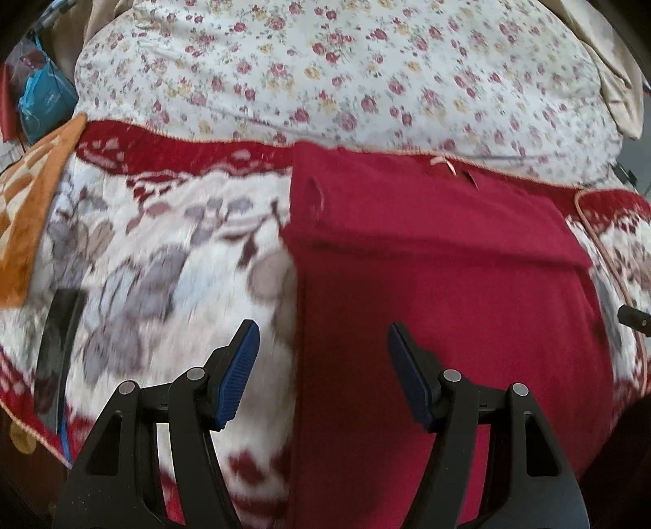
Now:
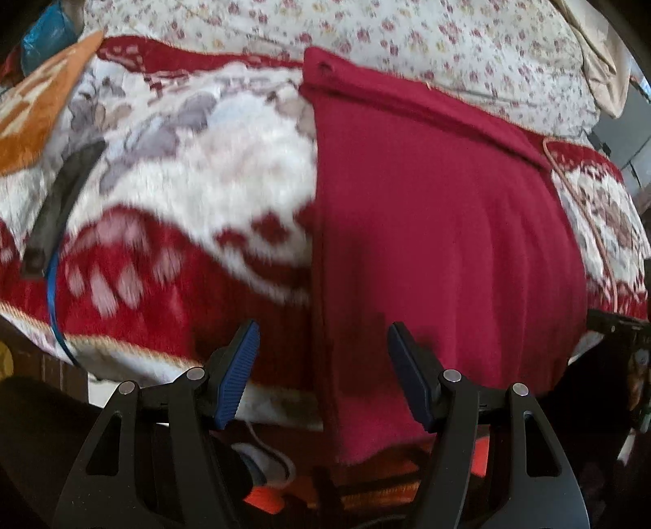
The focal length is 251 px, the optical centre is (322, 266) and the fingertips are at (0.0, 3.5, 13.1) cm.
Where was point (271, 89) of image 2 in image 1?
[251, 227]
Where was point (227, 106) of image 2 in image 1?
[195, 269]
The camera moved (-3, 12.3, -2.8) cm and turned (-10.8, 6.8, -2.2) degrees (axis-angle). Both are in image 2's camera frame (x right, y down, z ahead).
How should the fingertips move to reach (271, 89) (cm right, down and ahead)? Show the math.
Same point in image 1: (251, 227)
Lens distortion: too large to triangulate
Depth ≈ 22.8 cm
Right of the camera ≈ -5.7 cm
Down from the camera ≈ -20.1 cm
Offset = (right, down, depth) - fingertips = (-5.7, -20.1, 22.8) - (0.0, 3.5, 13.1) = (-5.7, -23.6, 9.7) cm
Is that point where the fingertips would close? no
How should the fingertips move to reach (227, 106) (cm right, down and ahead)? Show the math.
Same point in image 1: (195, 269)
Lens distortion: too large to triangulate
Depth ≈ 20.0 cm
Right of the camera ≈ -9.5 cm
Down from the camera ≈ -15.9 cm
Offset = (right, down, depth) - fingertips = (-9.5, -15.9, 20.0) - (0.0, 3.5, 13.1) = (-9.5, -19.4, 6.9) cm
Is that point where the fingertips would close? no
